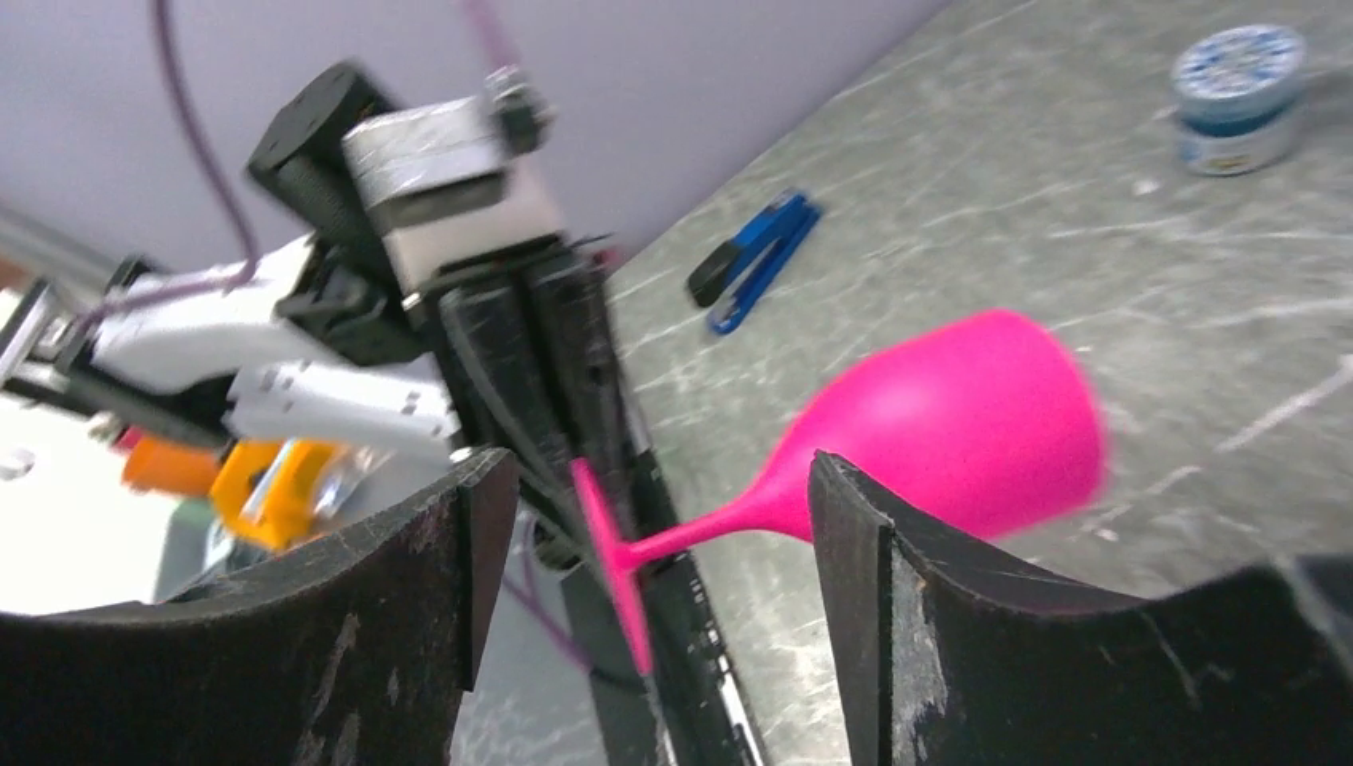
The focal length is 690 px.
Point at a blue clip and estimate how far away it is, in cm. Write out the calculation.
Location: (753, 257)
Edge pixels: (705, 308), (811, 202)
Apparent size = √((811 - 705)² + (308 - 202)²) = 150 px
True size ≈ 14.3 cm
Depth = focal length · true size / apparent size = 690 · 14.3 / 150 = 65.8 cm
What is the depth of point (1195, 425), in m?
0.406
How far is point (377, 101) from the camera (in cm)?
26.6
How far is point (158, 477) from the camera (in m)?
0.924
